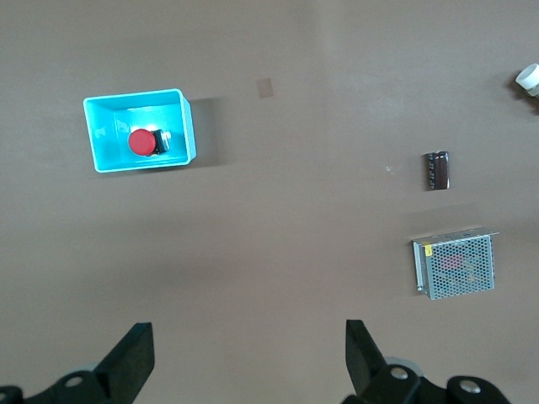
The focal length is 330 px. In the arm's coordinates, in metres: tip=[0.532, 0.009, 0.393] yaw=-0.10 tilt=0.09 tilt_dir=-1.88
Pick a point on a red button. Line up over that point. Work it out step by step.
Red button: at (143, 143)
Where the gripper would land: (270, 199)
Offset right in the image ≈ -0.180 m
Offset up in the image ≈ 0.099 m
Image right, in the arm's axes = (cos(yaw), sin(yaw)) = (cos(-0.10), sin(-0.10)) = (0.995, -0.100)
Image up, in the arm's axes = (-sin(yaw), cos(yaw)) = (0.100, 0.995)
Move = offset right · image right + offset up · image up = -0.180 · (0.995, -0.100) + 0.099 · (0.100, 0.995) = (-0.169, 0.117) m
Goal = tip + move = (0.532, 0.009) + (-0.169, 0.117) = (0.363, 0.126) m
Distance to move = √((-0.169)² + 0.117²) = 0.206 m
Lined up before the move (within 0.02 m)? 0.206 ≥ 0.02, so no
